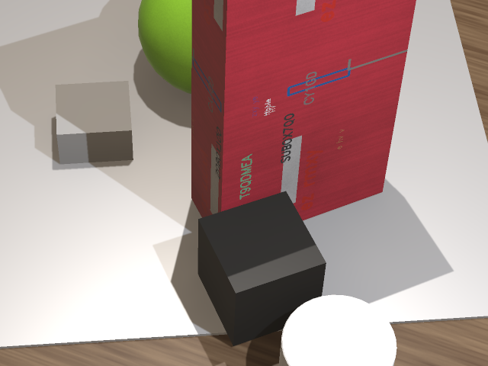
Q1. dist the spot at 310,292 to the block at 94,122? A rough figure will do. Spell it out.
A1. fourteen centimetres

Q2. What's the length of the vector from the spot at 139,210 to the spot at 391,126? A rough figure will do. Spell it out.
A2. thirteen centimetres

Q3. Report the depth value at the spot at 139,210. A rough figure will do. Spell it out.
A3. sixty-seven centimetres

